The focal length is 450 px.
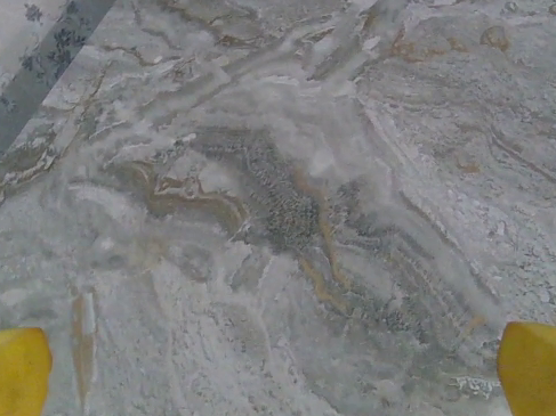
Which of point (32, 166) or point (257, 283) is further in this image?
point (32, 166)

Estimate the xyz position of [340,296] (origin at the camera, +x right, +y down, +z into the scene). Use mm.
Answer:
(26, 38, 193)

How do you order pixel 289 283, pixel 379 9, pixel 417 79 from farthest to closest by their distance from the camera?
pixel 379 9
pixel 417 79
pixel 289 283

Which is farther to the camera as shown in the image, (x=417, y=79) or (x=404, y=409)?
(x=417, y=79)

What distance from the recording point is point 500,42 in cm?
22.3

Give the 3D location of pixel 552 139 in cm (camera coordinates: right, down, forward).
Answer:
(12.2, -3.1, 20.0)

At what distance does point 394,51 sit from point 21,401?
221 millimetres

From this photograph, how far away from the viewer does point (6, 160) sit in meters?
0.259

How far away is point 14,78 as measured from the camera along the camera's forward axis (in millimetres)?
291

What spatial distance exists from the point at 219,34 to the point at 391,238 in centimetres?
16.0

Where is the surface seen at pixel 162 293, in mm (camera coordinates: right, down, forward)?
(-54, 40, 210)

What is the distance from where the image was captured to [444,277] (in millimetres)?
188

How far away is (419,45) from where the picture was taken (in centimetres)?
23.3

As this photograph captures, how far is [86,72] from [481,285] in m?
0.251

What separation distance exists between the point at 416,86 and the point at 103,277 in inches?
7.18

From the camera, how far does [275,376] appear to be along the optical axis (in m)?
0.187

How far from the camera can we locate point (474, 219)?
194 mm

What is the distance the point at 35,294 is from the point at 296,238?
0.440ft

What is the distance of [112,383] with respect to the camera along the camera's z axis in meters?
0.199

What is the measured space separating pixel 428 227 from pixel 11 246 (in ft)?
0.695

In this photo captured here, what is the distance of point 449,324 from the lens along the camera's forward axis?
0.593 feet

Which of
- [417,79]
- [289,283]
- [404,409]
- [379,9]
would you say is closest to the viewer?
[404,409]
